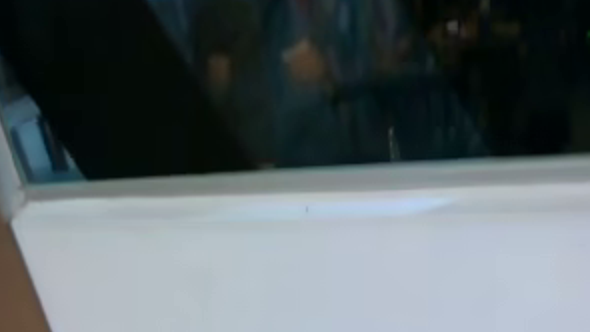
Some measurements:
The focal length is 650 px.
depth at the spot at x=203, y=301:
26.3 inches.
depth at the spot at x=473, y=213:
21.9 inches.
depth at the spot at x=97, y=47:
25.3 inches.
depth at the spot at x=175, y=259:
26.0 inches.
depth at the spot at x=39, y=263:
28.1 inches.
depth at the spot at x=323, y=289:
24.4 inches.
